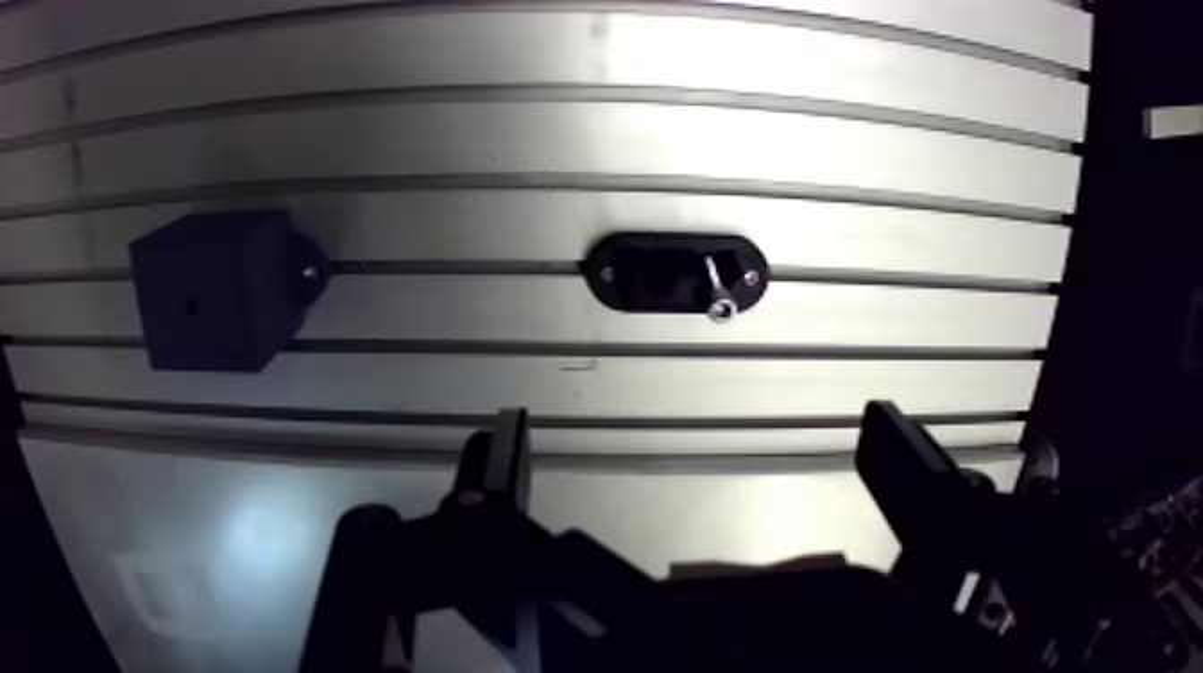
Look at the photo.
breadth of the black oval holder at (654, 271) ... 44mm.
